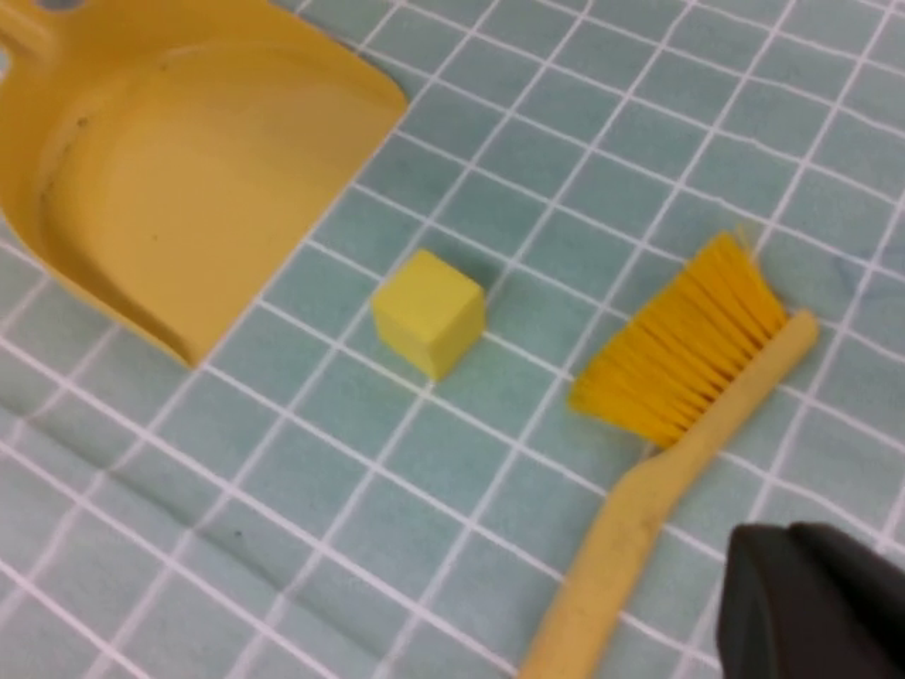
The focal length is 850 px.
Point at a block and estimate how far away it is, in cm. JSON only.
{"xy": [429, 307], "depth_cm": 35.0}
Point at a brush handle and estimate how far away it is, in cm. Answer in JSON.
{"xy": [583, 616], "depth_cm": 30.8}
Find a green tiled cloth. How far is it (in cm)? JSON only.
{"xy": [287, 509], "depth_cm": 35.1}
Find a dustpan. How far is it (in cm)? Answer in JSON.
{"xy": [180, 135], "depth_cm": 44.0}
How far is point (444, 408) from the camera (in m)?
0.367
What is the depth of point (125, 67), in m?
0.460
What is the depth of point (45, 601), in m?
0.341
